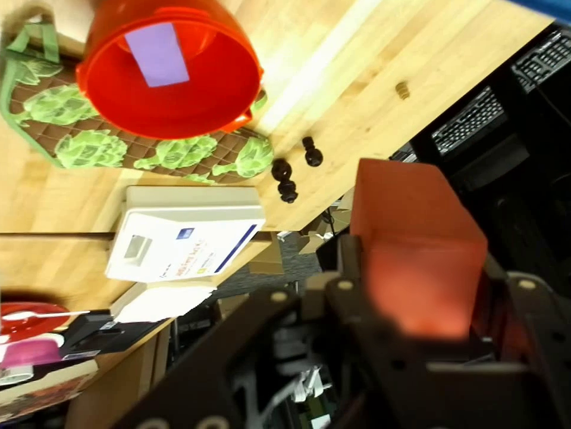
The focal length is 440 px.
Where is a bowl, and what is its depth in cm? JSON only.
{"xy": [212, 89], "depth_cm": 40.3}
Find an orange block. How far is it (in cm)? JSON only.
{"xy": [420, 208], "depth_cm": 16.3}
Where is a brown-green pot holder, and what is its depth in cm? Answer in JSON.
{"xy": [93, 148], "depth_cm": 45.8}
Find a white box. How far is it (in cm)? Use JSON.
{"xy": [187, 238], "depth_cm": 64.5}
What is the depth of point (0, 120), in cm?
41.4
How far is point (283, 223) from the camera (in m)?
0.846
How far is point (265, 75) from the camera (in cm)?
47.6
